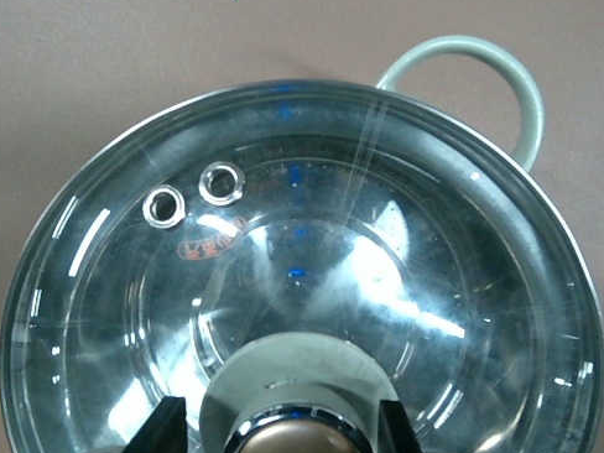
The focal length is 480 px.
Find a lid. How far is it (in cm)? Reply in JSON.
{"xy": [290, 166], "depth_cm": 20.5}
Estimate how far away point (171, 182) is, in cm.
18.8
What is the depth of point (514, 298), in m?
0.201
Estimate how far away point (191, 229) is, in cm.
21.4
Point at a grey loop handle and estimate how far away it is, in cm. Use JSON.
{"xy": [472, 46], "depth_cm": 18.5}
